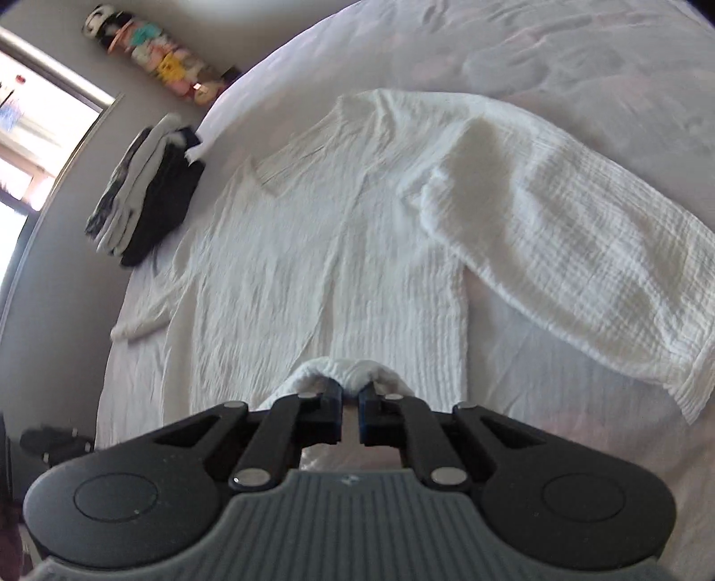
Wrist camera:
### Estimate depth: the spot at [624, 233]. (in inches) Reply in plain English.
I'd estimate 8 inches.

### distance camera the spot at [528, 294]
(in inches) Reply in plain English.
Approximately 9 inches.

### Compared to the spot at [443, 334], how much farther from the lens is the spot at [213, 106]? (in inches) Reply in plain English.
That's about 33 inches.

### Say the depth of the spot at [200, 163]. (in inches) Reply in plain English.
30 inches or so.

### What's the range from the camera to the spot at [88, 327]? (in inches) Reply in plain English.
Its depth is about 50 inches.

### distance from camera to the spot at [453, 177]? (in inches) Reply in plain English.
Its depth is about 11 inches.

